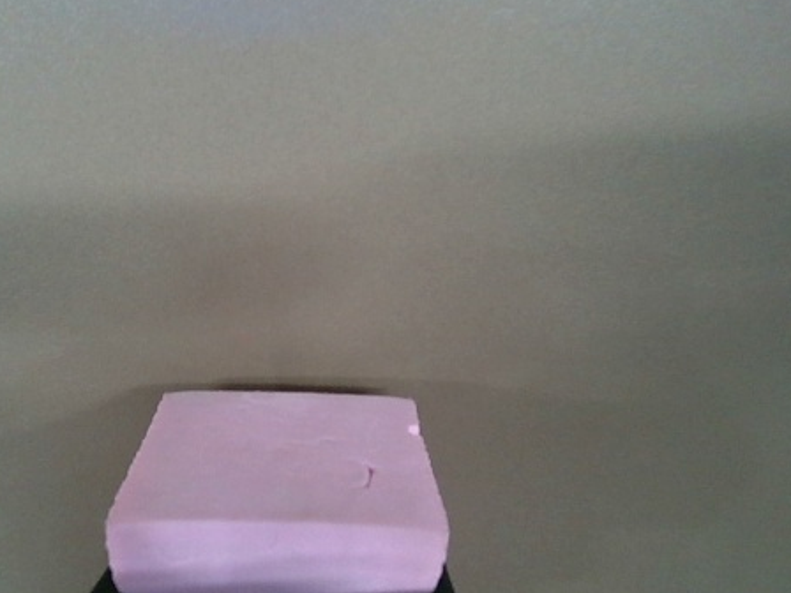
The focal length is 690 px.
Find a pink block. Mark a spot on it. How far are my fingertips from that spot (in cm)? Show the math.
Where the fingertips would meet: at (282, 592), depth ≈ 16.4 cm
Pink block: at (278, 530), depth ≈ 12.7 cm
Ahead = object depth - fingertip depth = 12.7 - 16.4 = -3.7 cm
Right of the fingertips ≈ 0.2 cm
Down from the fingertips ≈ -2.6 cm
Total distance = sqrt(ahead^2 + right^2 + down^2) = sqrt((-3.7)^2 + 0.2^2 + (-2.6)^2) = 4.5 cm
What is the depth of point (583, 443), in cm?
19.7
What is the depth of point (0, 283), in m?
0.176
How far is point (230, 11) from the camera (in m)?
0.153
